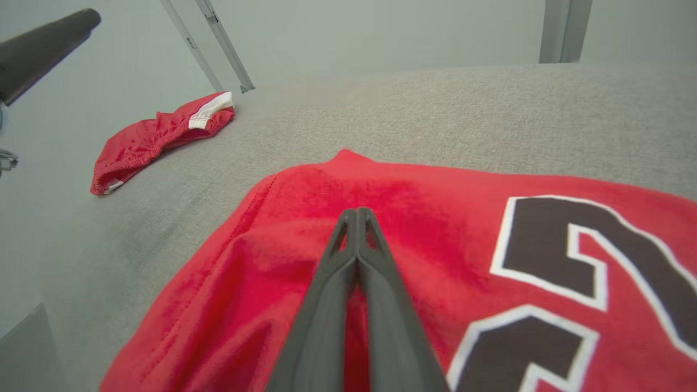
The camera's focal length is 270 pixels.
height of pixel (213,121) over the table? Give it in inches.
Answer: It's 0.6 inches up.
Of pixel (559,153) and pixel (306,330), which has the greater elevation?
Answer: It's pixel (306,330).
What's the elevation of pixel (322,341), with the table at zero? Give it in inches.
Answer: It's 2.5 inches up.
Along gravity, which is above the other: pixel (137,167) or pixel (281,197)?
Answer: It's pixel (281,197).
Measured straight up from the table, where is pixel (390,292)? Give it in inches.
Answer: It's 2.4 inches up.
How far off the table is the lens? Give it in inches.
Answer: It's 4.8 inches up.
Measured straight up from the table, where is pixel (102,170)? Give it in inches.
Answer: Its height is 0.6 inches.
